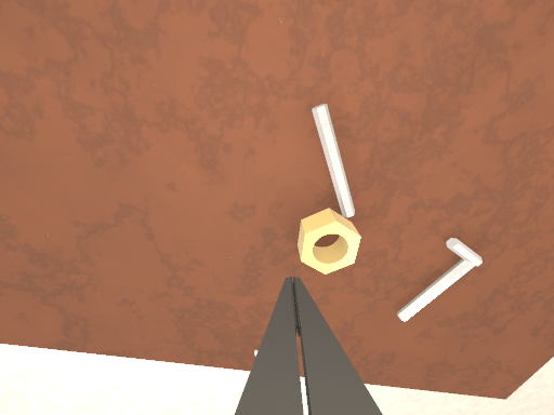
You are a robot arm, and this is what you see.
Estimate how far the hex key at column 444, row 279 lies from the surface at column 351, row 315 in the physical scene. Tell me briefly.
Somewhere around 8.4 cm.
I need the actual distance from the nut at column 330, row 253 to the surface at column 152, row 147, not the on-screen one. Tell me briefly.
Around 14.2 cm, point to point.
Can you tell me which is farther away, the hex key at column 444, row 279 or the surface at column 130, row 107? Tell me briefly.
the hex key at column 444, row 279
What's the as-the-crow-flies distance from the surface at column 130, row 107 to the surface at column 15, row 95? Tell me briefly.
roughly 6.2 cm
